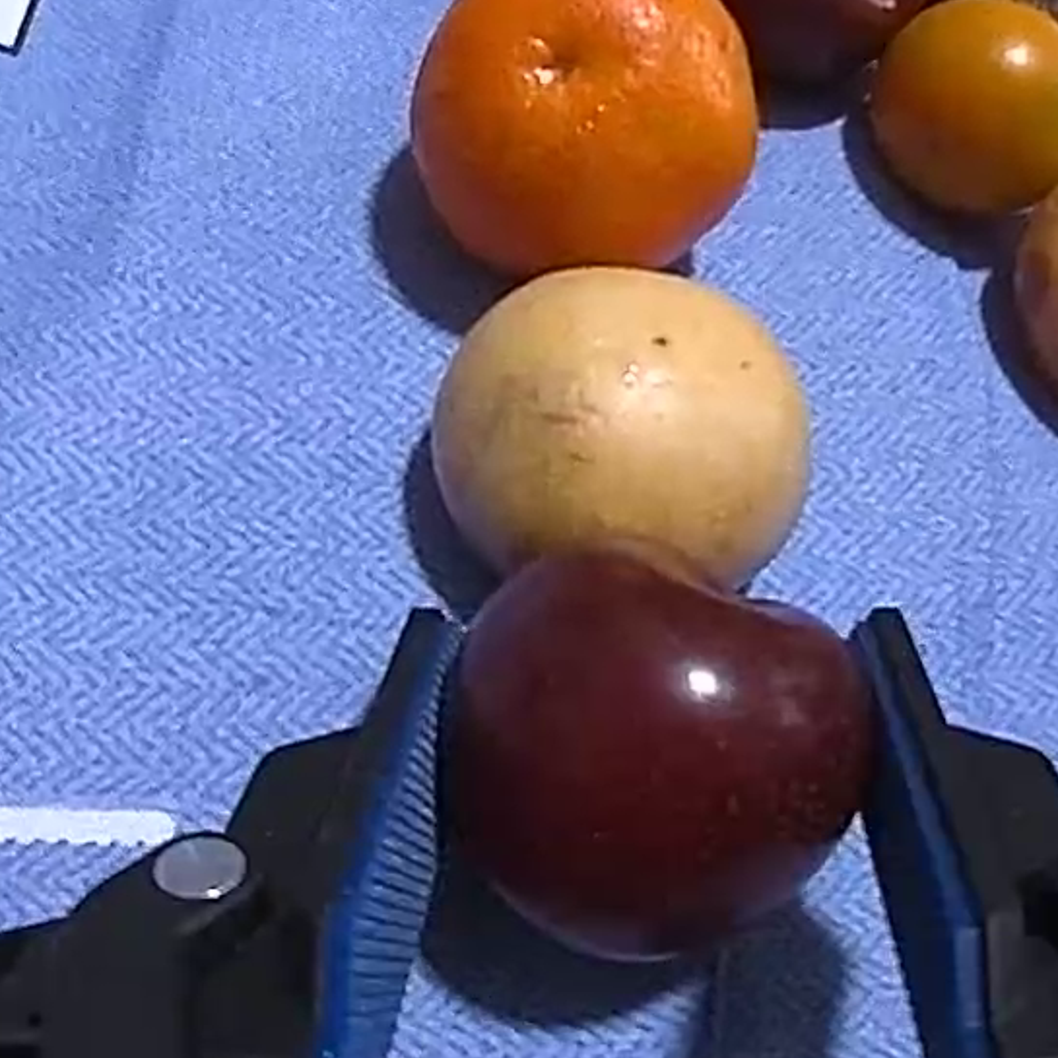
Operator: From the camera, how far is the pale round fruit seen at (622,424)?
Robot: 126 mm.
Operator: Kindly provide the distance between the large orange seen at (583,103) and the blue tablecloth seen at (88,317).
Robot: 72 mm.
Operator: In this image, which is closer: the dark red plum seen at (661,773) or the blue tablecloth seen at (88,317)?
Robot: The dark red plum.
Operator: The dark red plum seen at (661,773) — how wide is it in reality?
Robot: 36 mm.
